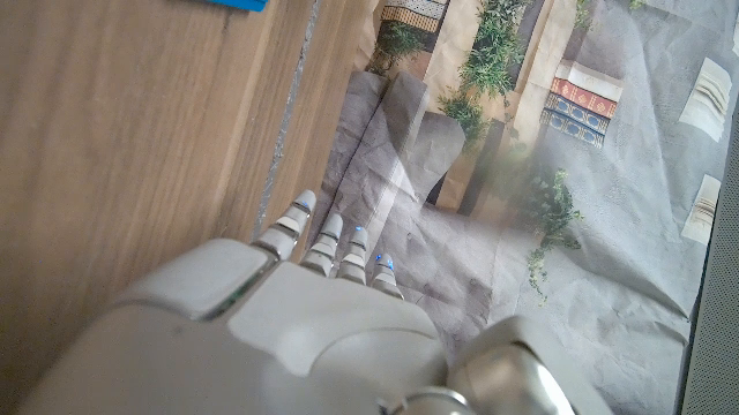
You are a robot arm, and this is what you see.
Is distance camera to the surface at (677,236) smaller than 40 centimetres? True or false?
False.
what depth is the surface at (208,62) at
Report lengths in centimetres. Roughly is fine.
Roughly 15 centimetres.
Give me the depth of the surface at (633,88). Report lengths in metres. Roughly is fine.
Roughly 0.54 metres.
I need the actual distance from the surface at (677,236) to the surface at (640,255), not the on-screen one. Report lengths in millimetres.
Roughly 93 millimetres.
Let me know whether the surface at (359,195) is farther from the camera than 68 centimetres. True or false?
False.
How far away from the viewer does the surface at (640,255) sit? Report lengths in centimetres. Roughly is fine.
Roughly 54 centimetres.
